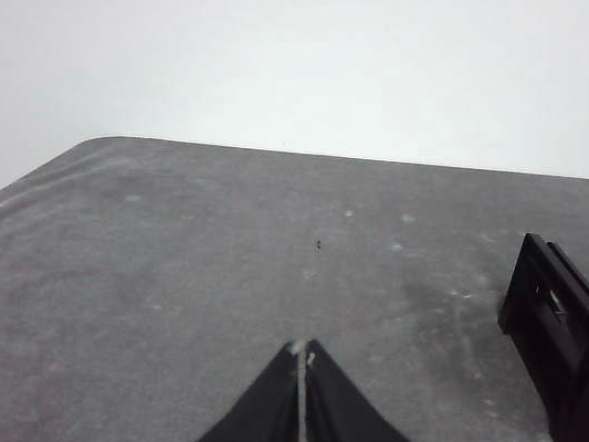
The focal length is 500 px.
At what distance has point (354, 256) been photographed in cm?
47.1

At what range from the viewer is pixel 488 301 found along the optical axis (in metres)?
0.415

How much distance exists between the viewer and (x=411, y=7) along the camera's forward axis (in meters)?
0.655

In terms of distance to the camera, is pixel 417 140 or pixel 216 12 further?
pixel 417 140

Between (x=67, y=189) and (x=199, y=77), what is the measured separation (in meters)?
0.250

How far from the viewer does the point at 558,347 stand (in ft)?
0.990

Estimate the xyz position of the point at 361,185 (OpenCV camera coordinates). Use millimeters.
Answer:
(87, -46, 648)

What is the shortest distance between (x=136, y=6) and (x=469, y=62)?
44.9cm

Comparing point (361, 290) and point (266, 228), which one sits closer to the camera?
point (361, 290)

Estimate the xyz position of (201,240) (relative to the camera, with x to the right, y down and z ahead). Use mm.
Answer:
(-89, 19, 484)

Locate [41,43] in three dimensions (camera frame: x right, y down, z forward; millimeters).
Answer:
(-349, -245, 710)

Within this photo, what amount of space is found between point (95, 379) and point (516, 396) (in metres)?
0.265

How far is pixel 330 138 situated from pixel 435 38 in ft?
0.632

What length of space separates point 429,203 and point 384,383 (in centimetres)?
32.5

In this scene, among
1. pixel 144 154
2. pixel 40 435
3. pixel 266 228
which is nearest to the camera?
pixel 40 435

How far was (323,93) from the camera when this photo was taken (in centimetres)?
71.4

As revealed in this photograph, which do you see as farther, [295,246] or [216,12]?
[216,12]

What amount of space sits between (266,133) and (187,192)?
20.3 cm

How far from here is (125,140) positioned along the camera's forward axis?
29.91 inches

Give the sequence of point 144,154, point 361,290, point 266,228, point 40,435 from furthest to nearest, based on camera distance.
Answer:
point 144,154 → point 266,228 → point 361,290 → point 40,435

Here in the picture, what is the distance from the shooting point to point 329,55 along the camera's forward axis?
2.266 ft

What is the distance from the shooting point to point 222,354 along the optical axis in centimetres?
33.7

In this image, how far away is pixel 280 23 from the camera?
26.73 inches
